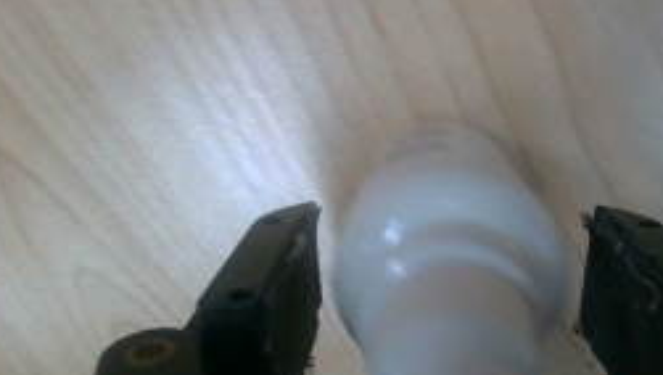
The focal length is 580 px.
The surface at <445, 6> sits 111 mm from the camera.
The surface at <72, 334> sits 142 mm from the camera.
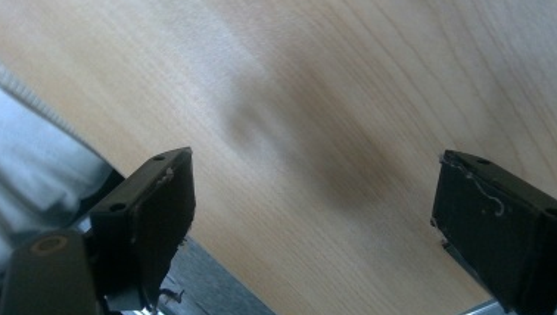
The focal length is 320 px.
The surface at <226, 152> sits 132 mm from the camera.
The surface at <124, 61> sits 122 mm from the camera.
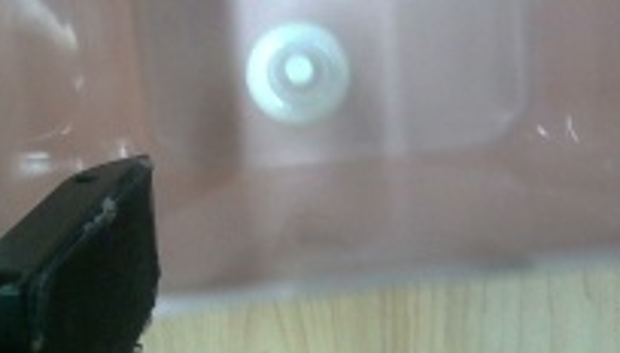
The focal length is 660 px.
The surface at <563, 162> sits 235 mm from the camera.
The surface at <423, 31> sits 238 mm from the camera.
